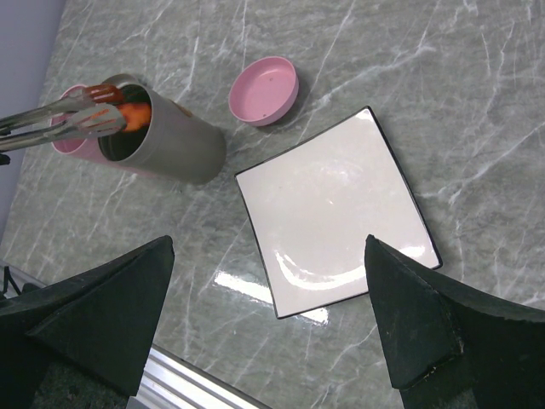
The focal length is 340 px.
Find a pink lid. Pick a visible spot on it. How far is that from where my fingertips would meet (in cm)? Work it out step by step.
Where the fingertips would meet: pixel (267, 244), depth ≈ 14.9 cm
Pink lid: pixel (264, 89), depth ≈ 51.9 cm
Forward = object depth - fingertip depth = 51.9 - 14.9 = 37.0 cm
Right of the fingertips ≈ -1.7 cm
Down from the fingertips ≈ -19.4 cm
Straight-line distance = √(forward² + right² + down²) = √(37.0² + (-1.7)² + (-19.4)²) = 41.8 cm
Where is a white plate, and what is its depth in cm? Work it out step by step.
Location: (332, 204)
Opposite edges: (307, 140), (361, 294)
Size in the image = √((361 - 307)² + (294 - 140)²) = 163 px
Actual size ≈ 21.3 cm
Depth = focal length · actual size / size in the image = 340 · 21.3 / 163 = 44.4 cm
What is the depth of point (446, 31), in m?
0.42
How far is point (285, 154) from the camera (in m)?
0.47
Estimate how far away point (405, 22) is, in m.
0.44
